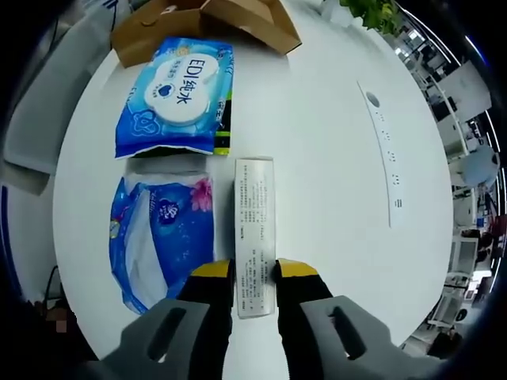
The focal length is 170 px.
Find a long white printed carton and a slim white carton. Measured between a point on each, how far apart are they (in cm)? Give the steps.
Long white printed carton: at (254, 222), depth ≈ 11.0 cm
Slim white carton: at (254, 238), depth ≈ 10.8 cm
Offset in the image plane ≈ 1.1 cm
Depth offset = 11.0 - 10.8 = 0.2 cm
Total distance = √(offset in the image plane² + depth offset²) = √(1.1² + 0.2²) = 1.1 cm
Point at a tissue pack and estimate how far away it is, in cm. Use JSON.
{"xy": [162, 238], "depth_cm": 9.7}
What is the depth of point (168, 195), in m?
0.112
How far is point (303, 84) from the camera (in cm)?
21.4
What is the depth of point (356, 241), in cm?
18.5
